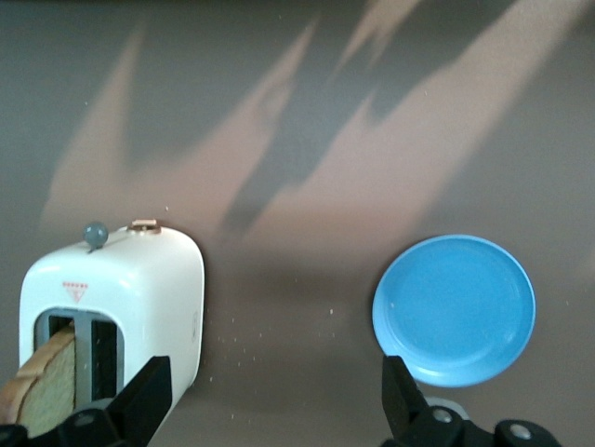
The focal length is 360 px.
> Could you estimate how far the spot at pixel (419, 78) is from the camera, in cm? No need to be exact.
43cm
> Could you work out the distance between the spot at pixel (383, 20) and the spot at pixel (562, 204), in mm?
316mm
